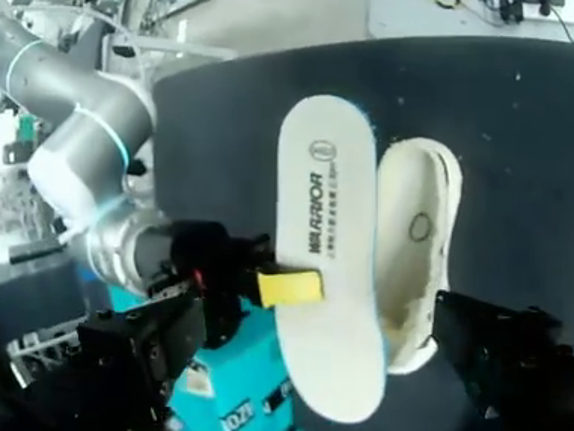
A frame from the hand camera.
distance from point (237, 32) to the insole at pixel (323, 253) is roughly 158 cm
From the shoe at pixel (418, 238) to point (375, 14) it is 93 cm.
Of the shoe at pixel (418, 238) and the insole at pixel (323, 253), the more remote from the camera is the shoe.
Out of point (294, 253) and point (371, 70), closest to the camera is point (294, 253).
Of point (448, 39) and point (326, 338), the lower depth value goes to point (326, 338).
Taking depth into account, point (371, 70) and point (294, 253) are 23 cm apart.
